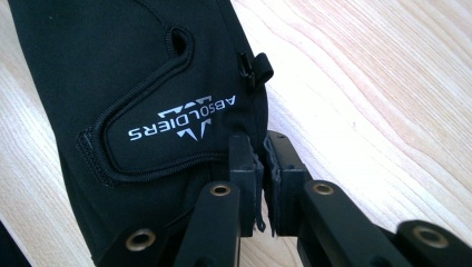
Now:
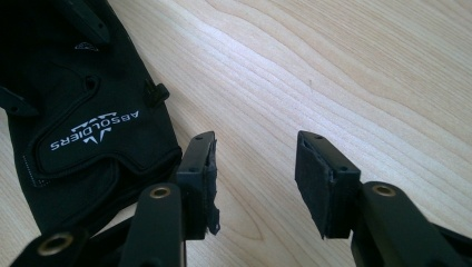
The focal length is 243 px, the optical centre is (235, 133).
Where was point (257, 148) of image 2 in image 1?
hidden
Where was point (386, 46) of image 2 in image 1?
[426, 100]
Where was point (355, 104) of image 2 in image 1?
[392, 152]
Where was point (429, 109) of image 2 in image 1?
[455, 167]
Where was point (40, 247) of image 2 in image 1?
on the gripper
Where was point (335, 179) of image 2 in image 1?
on the gripper
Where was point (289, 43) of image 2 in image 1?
[339, 82]
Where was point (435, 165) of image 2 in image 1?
[454, 219]
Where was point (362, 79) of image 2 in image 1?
[400, 129]
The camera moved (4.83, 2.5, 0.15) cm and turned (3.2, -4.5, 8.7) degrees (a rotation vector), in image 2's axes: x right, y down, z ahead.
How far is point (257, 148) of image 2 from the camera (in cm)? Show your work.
Match in image 1: hidden, so can't triangulate
Estimated depth ≈ 16.1 cm
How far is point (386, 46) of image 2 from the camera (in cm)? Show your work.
Match in image 1: (426, 100)
Lens distortion: small
With the camera's turn undone = (426, 100) rotated by (-3.2, 4.5, -8.7) degrees = (450, 80)
Parallax in x = 450 − 386 = 64 px
Pixels from centre = 450 − 235 = 215 px
Depth = (focal length × move right − pixels from centre × move ahead) ÷ parallax = (243 × 4.83 − 215 × 0.15) ÷ 64 = (1173.69 − 32.25) ÷ 64 = 1141.44 ÷ 64 = 17.8 cm
